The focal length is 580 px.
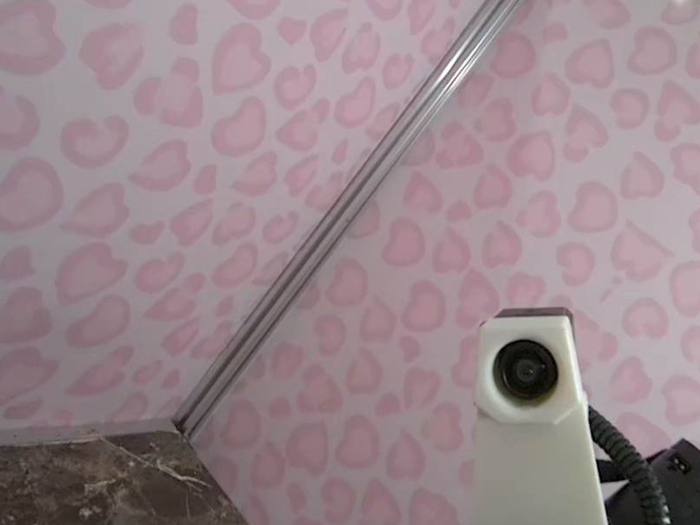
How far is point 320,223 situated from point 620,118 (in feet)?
1.53

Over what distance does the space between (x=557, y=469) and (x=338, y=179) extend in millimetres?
724

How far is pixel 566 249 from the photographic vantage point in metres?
0.78

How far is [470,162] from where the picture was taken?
0.86 meters

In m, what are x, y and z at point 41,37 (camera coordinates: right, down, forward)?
(-0.234, -0.165, 0.516)

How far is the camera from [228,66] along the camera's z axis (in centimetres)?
64.4

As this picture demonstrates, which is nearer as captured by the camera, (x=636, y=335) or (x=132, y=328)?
(x=636, y=335)

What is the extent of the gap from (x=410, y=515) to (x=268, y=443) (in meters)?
0.24

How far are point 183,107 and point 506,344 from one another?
0.53 m

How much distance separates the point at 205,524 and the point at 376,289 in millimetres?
363

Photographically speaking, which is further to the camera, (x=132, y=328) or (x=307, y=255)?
(x=307, y=255)

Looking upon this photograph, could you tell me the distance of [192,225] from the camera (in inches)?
29.31

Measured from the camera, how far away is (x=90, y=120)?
584 mm

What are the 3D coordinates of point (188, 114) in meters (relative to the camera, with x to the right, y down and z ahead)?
(-0.158, -0.143, 0.648)

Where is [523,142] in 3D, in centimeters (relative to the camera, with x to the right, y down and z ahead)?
(25.7, -16.6, 82.9)

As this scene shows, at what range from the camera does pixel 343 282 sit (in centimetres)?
91.9

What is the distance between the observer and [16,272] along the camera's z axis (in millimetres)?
629

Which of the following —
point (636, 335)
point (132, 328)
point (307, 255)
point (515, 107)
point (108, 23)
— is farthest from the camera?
point (307, 255)

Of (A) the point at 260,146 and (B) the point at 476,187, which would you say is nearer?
(A) the point at 260,146

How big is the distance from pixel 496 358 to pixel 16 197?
1.706 ft

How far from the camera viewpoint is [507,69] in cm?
85.5

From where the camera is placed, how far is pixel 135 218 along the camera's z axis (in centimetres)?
68.4

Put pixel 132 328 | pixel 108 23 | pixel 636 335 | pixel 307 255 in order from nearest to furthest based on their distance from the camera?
pixel 108 23, pixel 636 335, pixel 132 328, pixel 307 255
